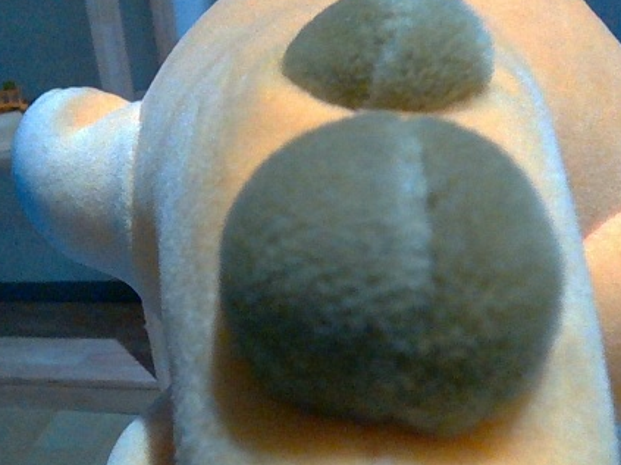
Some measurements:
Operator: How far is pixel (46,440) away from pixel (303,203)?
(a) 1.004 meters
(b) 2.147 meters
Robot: a
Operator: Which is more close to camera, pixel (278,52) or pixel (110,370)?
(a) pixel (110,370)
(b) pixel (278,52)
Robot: b
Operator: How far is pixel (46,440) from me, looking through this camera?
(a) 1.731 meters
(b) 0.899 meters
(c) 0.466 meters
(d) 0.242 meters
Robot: b
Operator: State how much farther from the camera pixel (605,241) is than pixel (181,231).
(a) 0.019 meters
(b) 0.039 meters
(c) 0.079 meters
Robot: b
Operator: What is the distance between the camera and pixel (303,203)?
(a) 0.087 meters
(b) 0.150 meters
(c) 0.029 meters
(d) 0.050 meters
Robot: d
